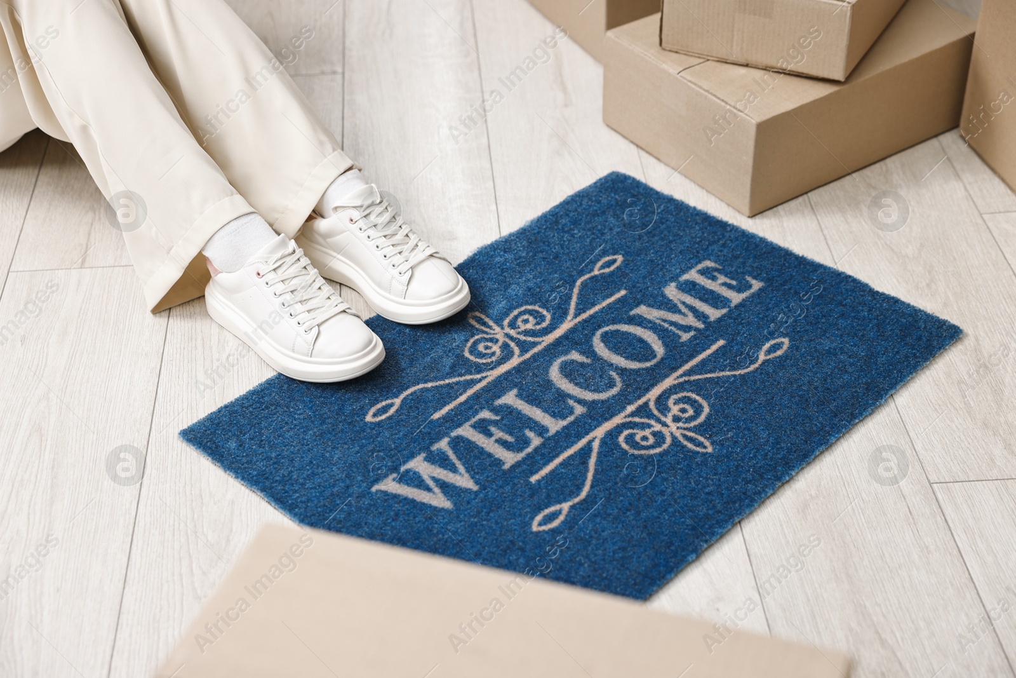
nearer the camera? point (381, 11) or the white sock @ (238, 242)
the white sock @ (238, 242)

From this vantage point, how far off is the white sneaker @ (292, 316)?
1.56 meters

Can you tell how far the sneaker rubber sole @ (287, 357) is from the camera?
1.56 meters

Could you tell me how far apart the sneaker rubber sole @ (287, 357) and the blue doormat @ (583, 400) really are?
0.34 meters

